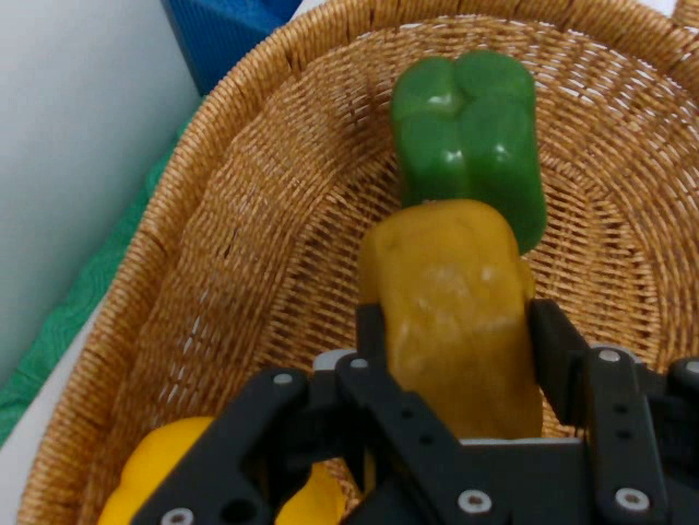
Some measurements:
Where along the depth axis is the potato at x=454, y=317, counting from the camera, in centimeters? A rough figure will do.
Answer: Approx. 18 centimeters.
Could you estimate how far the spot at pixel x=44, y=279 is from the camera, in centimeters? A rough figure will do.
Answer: Approx. 57 centimeters.
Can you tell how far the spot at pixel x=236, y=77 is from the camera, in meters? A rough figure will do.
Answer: Approx. 0.27 meters.
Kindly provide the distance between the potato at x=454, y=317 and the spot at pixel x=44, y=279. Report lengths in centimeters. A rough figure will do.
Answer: Approx. 48 centimeters.
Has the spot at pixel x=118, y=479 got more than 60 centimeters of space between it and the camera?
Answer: No.
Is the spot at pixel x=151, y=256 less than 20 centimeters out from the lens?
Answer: No.
